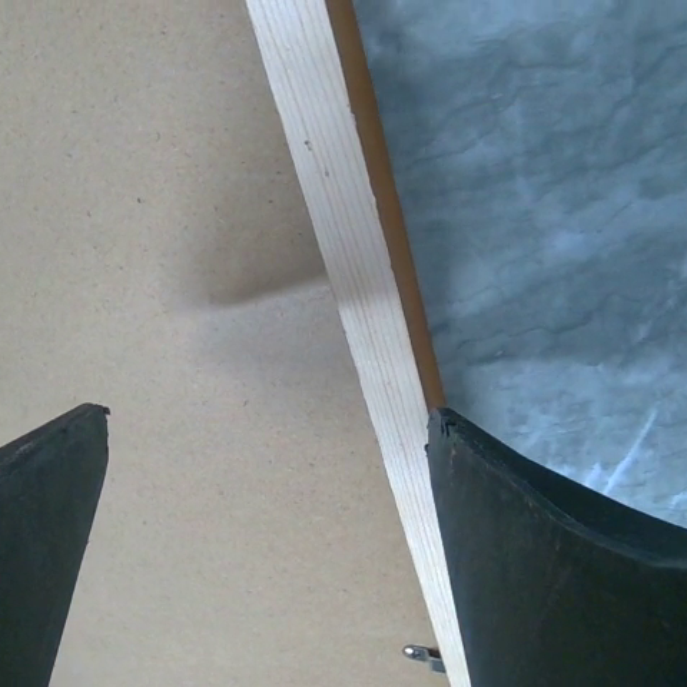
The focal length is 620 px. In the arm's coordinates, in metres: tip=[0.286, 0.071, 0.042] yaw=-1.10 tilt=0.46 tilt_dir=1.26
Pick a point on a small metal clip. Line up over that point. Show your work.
Small metal clip: at (425, 654)
Where the gripper would land: (304, 353)
Error right in the picture ≈ 0.047 m
Error up in the picture ≈ -0.116 m
Picture right, in the arm's axes = (cos(yaw), sin(yaw)) = (cos(-1.10), sin(-1.10)) = (0.454, -0.891)
Picture up, in the arm's axes = (-sin(yaw), cos(yaw)) = (0.891, 0.454)
Move = error right × picture right + error up × picture up = 0.047 × (0.454, -0.891) + (-0.116) × (0.891, 0.454) = (-0.082, -0.095) m
New position = tip + move = (0.286, 0.071) + (-0.082, -0.095) = (0.204, -0.024) m
Distance to move = √((-0.082)² + (-0.095)²) = 0.125 m
Already lined up (within 0.02 m)? 0.125 ≥ 0.02, so no
